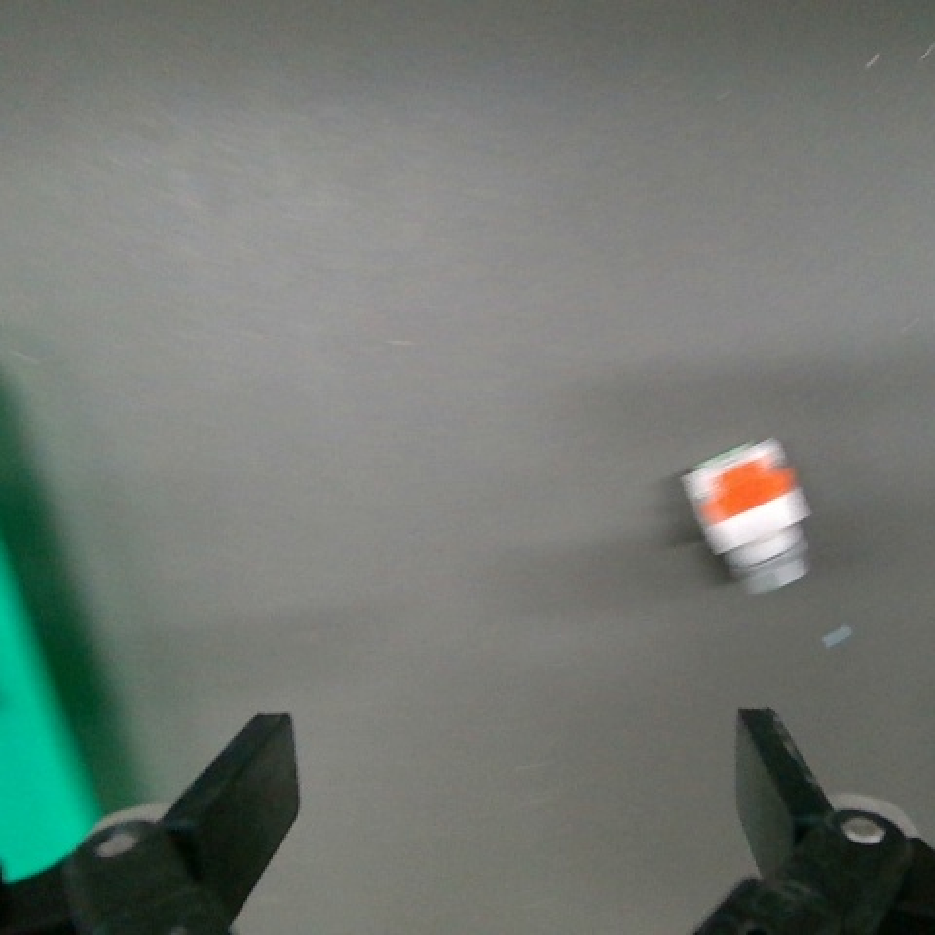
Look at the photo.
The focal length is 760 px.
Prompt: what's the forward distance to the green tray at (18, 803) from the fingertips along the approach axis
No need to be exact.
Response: 21 centimetres

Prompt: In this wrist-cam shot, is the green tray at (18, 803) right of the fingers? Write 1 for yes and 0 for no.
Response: 0

